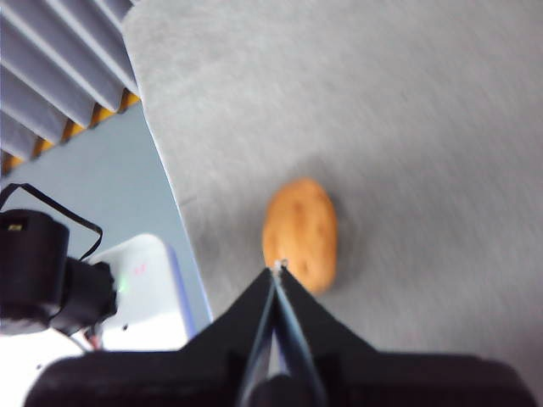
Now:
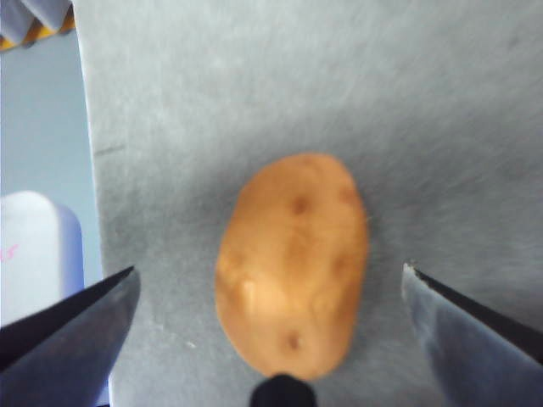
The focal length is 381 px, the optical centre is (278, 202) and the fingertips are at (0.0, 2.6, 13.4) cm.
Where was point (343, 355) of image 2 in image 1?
[331, 274]
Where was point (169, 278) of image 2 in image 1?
[236, 264]
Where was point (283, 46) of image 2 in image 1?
[276, 122]
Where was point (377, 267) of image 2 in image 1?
[349, 235]
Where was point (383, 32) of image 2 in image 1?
[331, 104]
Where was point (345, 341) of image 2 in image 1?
[331, 266]
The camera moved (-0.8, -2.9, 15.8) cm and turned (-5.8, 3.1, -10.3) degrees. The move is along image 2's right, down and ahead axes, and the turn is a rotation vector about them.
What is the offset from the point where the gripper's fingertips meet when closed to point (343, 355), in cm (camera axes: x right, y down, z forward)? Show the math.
Same point in image 1: (331, 274)
Lens distortion: small
Corrected for the turn = (331, 274) rotated by (5.8, -3.1, 10.3) degrees = (300, 241)
Disparity in y = 241 - 355 = -114 px
Pixels from centre = 241 - 202 = 39 px
Depth = (focal length · move down - pixels from centre · move ahead) / disparity = (381 · (-2.9) - 39 · 15.8) / (-114) = (-1104.9 - 616.2) / (-114) = -1721.1 / (-114) = 15.1 cm
Right of the camera = (x - centre x) · depth / focal length = (343 - 278) · 15.1 / 381 = 2.6 cm
Down from the camera = (y - centre y) · depth / focal length = (355 - 202) · 15.1 / 381 = 6.1 cm
From the fingertips = (right, down, depth) - fingertips = (2.6, 6.1, 15.1) - (0.0, 2.6, 13.4) = (2.6, 3.5, 1.7) cm
If I closed now, would that point be between the fingertips? no
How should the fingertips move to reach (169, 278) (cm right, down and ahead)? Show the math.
Same point in image 1: (236, 264)
Lens distortion: small
Corrected for the turn = (236, 264) rotated by (5.8, -3.1, 10.3) degrees = (209, 215)
Disparity in y = 215 - 278 = -63 px
Pixels from centre = 215 - 202 = 13 px
Depth = (focal length · move down - pixels from centre · move ahead) / disparity = (381 · (-2.9) - 13 · 15.8) / (-63) = (-1104.9 - 205.4) / (-63) = -1310.3 / (-63) = 20.8 cm
Right of the camera = (x - centre x) · depth / focal length = (169 - 278) · 20.8 / 381 = -6.0 cm
Down from the camera = (y - centre y) · depth / focal length = (278 - 202) · 20.8 / 381 = 4.1 cm
From the fingertips = (right, down, depth) - fingertips = (-6.0, 4.1, 20.8) - (0.0, 2.6, 13.4) = (-6.0, 1.5, 7.4) cm
If I closed now, would that point be between the fingertips? no
